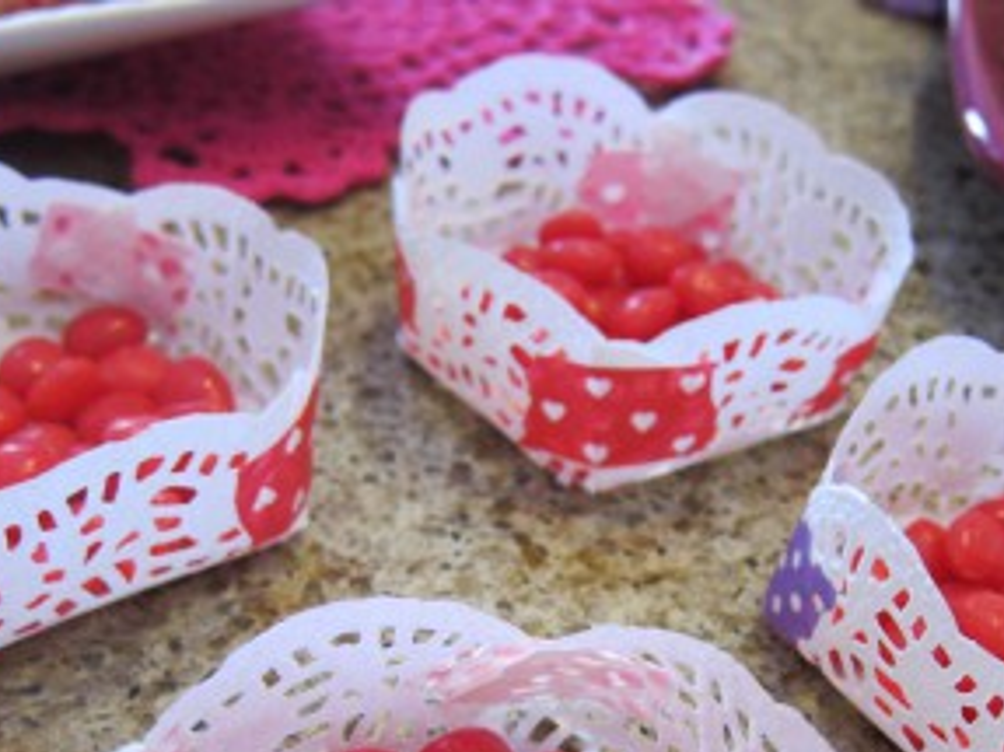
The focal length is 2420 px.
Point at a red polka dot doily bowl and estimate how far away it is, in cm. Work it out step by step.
Location: (634, 190)
Opposite edges: (397, 218), (883, 316)
Size in pixels = √((883 − 397)² + (316 − 218)²) = 496 px
True size ≈ 8.7 cm
Distance = focal length × true size ÷ size in pixels = 2420 × 8.7 ÷ 496 = 42.4 cm
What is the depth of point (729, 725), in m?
0.332
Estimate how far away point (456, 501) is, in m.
0.402
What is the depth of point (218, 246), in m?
0.402
